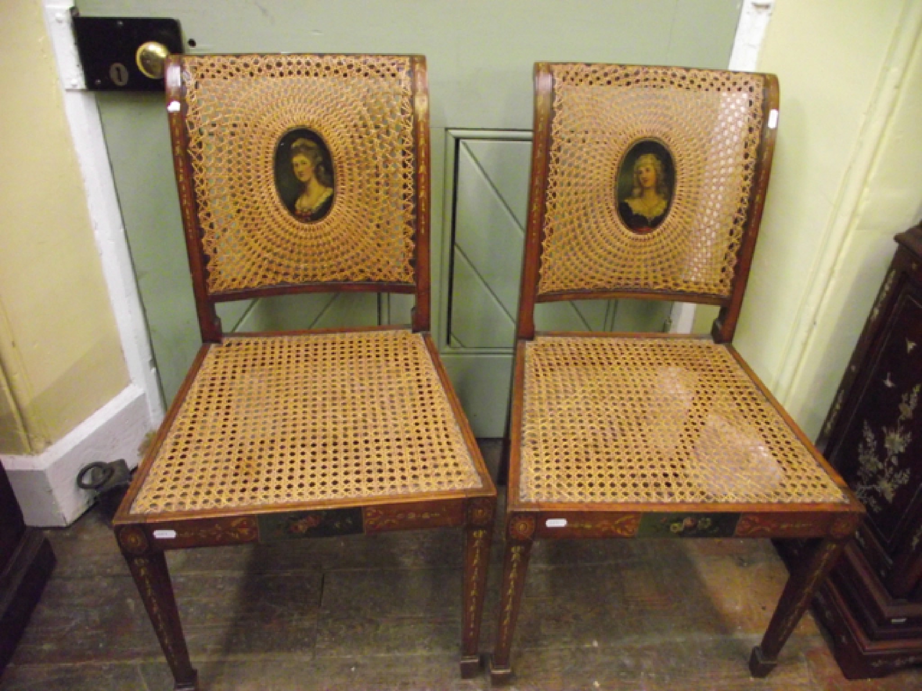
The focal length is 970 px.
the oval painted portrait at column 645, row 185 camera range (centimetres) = 148.0
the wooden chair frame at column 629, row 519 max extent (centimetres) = 89.3
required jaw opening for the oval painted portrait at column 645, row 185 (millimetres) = 87
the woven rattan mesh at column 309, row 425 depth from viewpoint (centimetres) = 135.7
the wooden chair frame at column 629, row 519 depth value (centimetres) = 128.5
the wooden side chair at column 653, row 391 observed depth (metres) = 1.455
